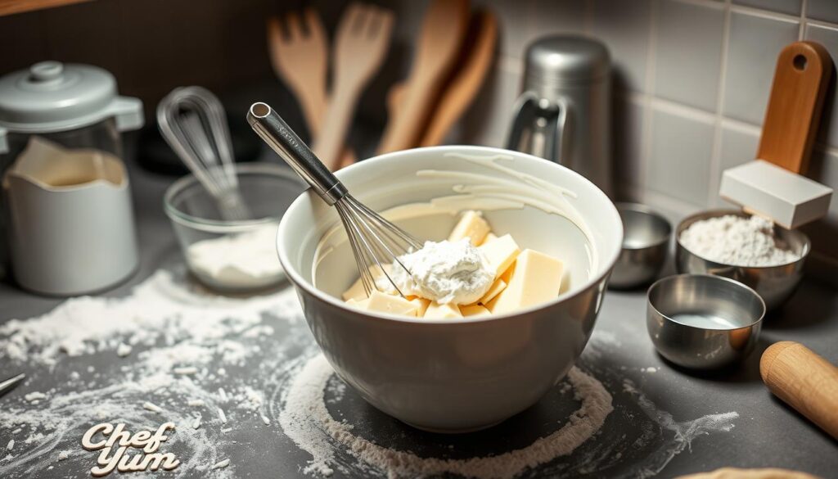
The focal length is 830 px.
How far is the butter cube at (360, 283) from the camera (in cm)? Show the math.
Edges: (345, 301), (380, 266)
True span ≈ 4.9 cm
Span in the image = √((380 − 345)² + (301 − 266)²) = 49 px
Depth = focal length × true span ÷ span in the image = 830 × 4.9 ÷ 49 = 83.0 cm
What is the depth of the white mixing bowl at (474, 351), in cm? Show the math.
Edges: (277, 245), (622, 245)
True span ≈ 28.0 cm
Span in the image = 622 − 277 = 345 px
Depth = focal length × true span ÷ span in the image = 830 × 28.0 ÷ 345 = 67.4 cm
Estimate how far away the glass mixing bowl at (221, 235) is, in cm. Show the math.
Edges: (165, 192), (303, 191)
True span ≈ 16.6 cm
Span in the image = √((303 − 165)² + (192 − 191)²) = 138 px
Depth = focal length × true span ÷ span in the image = 830 × 16.6 ÷ 138 = 99.8 cm
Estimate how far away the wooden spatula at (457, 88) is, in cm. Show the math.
Edges: (495, 15), (433, 146)
True span ≈ 20.5 cm
Span in the image = √((495 − 433)² + (146 − 15)²) = 145 px
Depth = focal length × true span ÷ span in the image = 830 × 20.5 ÷ 145 = 117.3 cm
